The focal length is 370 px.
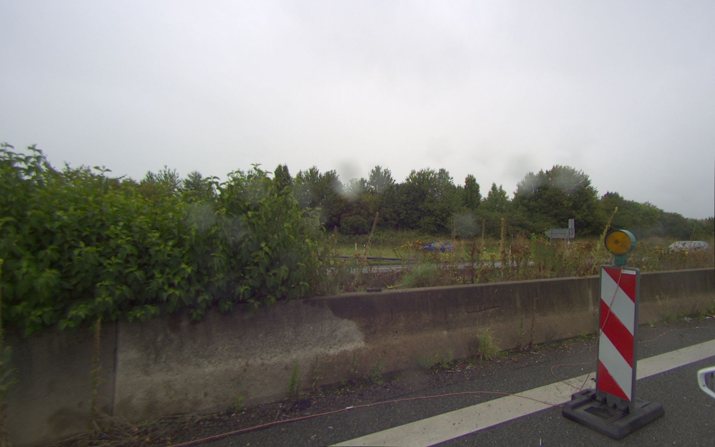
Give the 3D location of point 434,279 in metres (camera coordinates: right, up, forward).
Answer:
(0.95, -0.65, 4.71)

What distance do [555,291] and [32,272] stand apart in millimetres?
5747

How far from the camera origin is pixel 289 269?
3406 mm

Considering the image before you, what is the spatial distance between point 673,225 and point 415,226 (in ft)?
142

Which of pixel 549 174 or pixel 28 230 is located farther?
pixel 549 174

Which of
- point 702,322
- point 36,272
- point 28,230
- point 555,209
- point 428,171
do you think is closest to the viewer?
point 36,272

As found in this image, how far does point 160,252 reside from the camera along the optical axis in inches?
110

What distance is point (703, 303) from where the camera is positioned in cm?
705

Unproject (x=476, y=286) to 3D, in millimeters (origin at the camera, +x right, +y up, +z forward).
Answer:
(1426, -708, 4502)

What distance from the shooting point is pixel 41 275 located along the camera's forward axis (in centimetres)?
233

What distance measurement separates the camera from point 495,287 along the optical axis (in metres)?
4.66

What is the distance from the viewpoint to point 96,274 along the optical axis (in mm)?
2631

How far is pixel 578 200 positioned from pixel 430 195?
2243 centimetres

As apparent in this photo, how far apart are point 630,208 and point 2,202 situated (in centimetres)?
7362

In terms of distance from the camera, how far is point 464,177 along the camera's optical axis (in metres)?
60.7

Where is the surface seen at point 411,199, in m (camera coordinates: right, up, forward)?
(8.06, 4.02, 57.71)

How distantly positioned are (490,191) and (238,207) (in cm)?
6502

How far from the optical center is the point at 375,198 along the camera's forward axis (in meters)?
60.4

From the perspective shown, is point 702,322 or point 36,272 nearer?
point 36,272

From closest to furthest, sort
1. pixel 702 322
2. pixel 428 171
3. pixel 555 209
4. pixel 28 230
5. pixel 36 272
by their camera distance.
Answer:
pixel 36 272 → pixel 28 230 → pixel 702 322 → pixel 555 209 → pixel 428 171

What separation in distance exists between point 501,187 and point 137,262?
66541 mm

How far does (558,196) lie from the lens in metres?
56.0

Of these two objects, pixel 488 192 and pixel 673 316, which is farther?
pixel 488 192
